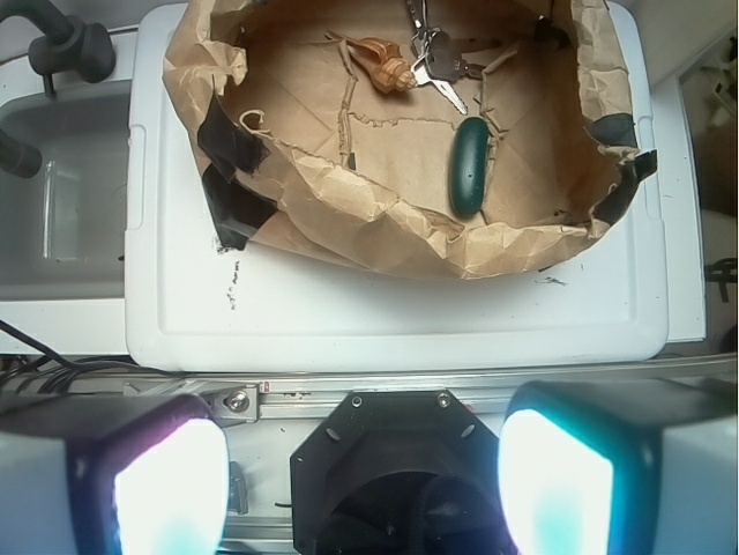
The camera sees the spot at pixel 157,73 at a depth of 29.0 centimetres.
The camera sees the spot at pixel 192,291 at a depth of 28.2 centimetres.
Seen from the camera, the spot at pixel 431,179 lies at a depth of 28.3 centimetres.
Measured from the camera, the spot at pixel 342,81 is 28.8 centimetres away.
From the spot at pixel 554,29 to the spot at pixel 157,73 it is 30.4 centimetres.
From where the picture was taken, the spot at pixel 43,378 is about 28.2 centimetres away.
